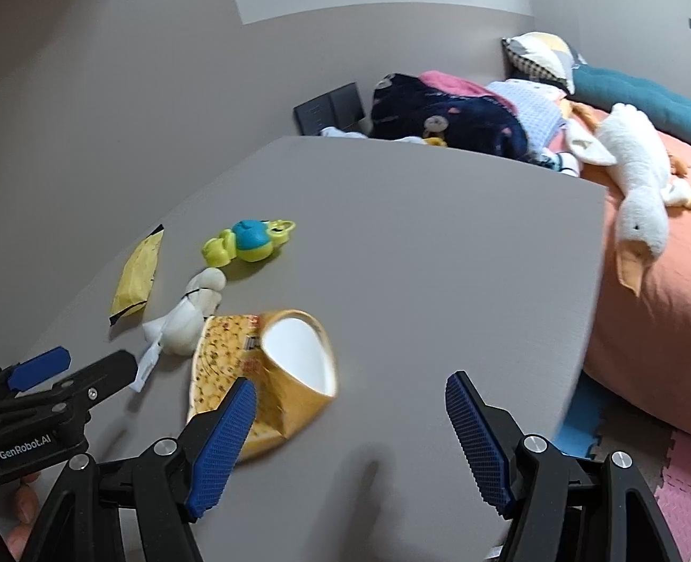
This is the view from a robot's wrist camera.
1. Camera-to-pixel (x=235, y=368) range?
17.8 cm, roughly.
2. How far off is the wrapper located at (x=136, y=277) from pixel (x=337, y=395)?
Roughly 22.5 cm in a straight line.
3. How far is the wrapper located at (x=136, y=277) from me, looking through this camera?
Around 26.2 cm.
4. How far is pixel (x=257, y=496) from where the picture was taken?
About 13.4 cm from the camera.
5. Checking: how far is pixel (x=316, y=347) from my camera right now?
17.0 cm from the camera.
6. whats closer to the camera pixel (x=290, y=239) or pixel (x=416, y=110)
The nearer one is pixel (x=290, y=239).
